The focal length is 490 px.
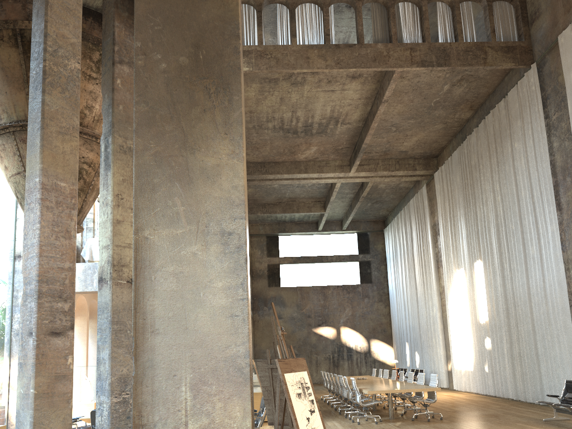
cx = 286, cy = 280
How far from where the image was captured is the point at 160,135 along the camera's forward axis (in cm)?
490

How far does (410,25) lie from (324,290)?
17.2 metres

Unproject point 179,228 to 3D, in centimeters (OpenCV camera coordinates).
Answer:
(-103, -51, 476)

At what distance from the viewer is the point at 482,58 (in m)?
12.8

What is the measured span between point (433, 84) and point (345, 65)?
348 centimetres

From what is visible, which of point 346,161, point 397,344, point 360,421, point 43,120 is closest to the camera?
point 43,120

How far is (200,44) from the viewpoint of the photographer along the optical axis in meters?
5.07

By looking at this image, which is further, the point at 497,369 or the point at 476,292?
the point at 476,292

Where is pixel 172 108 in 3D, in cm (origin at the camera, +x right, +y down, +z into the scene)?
(-114, -174, 495)

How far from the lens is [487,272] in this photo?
614 inches

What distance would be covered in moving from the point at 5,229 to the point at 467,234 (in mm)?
23027

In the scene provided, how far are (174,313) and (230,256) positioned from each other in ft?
2.50

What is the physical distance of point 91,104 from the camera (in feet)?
23.1

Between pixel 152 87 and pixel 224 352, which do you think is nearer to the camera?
pixel 224 352

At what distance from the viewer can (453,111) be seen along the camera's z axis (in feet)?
53.3

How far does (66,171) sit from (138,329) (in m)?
1.52

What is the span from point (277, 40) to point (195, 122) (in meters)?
16.0

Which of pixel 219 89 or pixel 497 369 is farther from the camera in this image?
pixel 497 369

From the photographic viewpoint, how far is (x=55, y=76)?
421 cm

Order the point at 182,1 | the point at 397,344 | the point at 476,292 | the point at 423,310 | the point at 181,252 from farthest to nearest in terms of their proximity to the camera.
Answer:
1. the point at 397,344
2. the point at 423,310
3. the point at 476,292
4. the point at 182,1
5. the point at 181,252

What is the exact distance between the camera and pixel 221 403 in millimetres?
4519

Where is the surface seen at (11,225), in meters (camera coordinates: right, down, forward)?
(-22.68, -4.58, 40.55)

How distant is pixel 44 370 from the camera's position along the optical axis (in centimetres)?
382
